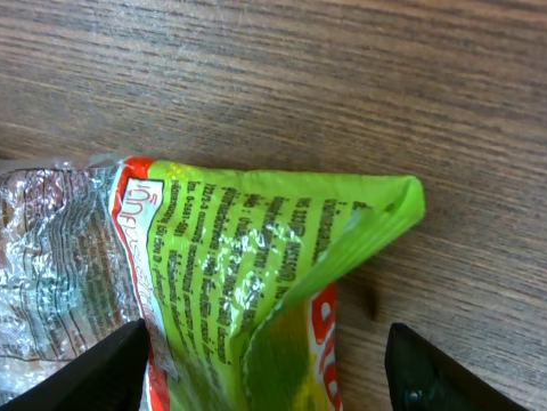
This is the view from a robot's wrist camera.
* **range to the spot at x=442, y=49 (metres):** 0.08
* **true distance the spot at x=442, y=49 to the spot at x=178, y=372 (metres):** 0.09
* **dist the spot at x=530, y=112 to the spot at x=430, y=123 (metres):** 0.02
